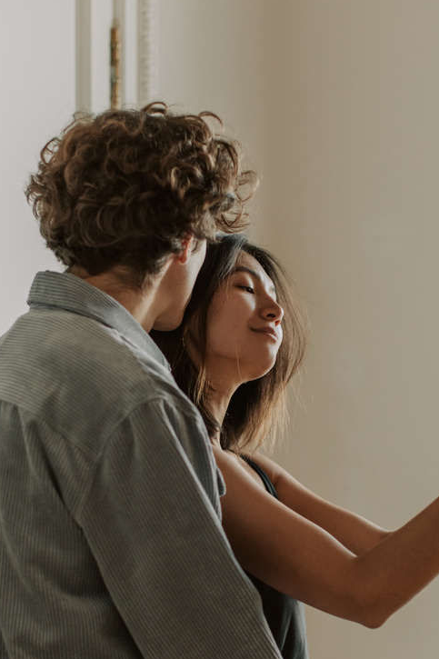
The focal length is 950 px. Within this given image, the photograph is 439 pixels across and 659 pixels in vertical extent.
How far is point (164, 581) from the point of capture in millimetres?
780

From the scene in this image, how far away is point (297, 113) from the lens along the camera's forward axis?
2.17 m

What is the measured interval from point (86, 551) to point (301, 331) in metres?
0.71

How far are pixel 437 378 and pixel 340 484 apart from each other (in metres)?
0.31

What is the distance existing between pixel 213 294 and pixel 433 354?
0.91 m

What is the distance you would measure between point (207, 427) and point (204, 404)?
0.05 m

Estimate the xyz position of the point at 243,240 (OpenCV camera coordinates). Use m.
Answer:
(0.03, -0.12, 1.29)

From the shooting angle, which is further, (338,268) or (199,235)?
(338,268)

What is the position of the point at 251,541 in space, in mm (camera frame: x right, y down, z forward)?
(35, 231, 1020)

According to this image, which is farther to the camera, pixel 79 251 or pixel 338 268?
pixel 338 268

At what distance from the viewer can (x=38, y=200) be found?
1.03 metres

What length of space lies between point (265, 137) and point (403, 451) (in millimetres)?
771

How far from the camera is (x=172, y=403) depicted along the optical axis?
0.81 metres

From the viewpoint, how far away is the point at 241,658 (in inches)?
31.7

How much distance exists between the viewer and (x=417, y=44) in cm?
208

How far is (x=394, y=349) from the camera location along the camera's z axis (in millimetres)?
2045

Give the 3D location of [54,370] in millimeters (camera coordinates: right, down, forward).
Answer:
(-142, 35, 816)

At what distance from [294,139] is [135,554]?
1540 mm

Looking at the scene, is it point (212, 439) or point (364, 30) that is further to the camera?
point (364, 30)

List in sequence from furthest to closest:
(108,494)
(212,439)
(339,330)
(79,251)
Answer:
(339,330) > (212,439) > (79,251) > (108,494)

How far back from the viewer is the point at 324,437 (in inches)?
81.9

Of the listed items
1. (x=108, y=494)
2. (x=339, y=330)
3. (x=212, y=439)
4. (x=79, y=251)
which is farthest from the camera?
(x=339, y=330)

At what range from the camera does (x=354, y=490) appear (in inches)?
80.5
